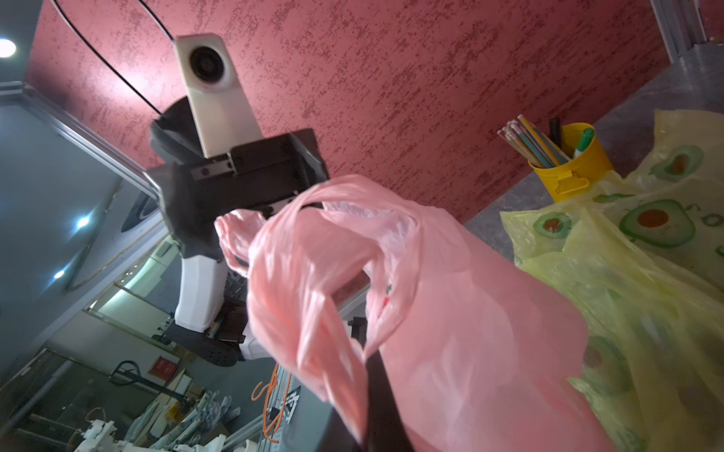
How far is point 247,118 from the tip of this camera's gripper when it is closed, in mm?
201

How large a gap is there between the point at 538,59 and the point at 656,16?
21.1cm

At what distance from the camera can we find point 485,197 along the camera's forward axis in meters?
0.669

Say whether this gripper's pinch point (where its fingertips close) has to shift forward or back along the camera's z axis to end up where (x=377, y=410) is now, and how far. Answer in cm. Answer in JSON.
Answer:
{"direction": "back", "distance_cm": 2.8}

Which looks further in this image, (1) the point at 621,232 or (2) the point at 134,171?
(2) the point at 134,171

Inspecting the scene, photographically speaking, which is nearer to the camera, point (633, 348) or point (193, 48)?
point (193, 48)

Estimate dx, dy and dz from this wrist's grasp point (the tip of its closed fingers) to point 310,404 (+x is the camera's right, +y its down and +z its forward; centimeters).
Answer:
(-12.5, 40.0, 57.3)

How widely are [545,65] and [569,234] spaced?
0.373 m

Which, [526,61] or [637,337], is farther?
[526,61]

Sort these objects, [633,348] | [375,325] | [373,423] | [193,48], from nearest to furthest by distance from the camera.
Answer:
[373,423] → [375,325] → [193,48] → [633,348]

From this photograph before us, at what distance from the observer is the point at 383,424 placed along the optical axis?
63mm

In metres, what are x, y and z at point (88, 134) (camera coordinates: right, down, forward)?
(-0.633, -0.190, 0.594)

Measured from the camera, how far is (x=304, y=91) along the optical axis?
55.4 centimetres

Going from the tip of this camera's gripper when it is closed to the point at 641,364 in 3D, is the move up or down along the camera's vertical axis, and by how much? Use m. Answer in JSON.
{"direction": "down", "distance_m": 0.096}

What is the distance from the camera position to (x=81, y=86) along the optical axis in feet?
1.831

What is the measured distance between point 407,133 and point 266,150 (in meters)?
0.449

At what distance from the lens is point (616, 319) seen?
0.309m

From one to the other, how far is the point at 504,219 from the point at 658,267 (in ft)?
0.636

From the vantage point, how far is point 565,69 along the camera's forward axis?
1.735 feet

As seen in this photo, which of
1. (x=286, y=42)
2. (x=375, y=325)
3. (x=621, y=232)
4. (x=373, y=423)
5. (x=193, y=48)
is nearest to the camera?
(x=373, y=423)

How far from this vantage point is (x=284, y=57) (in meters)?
0.525

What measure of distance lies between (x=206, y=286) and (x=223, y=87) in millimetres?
274

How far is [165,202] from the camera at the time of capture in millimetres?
147

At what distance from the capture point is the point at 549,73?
0.532 m

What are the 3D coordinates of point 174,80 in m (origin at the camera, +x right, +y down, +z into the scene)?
(-0.398, -0.285, 0.550)

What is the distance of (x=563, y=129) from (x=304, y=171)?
0.464 metres

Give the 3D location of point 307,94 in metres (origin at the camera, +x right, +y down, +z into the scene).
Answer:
(-0.109, -0.259, 0.557)
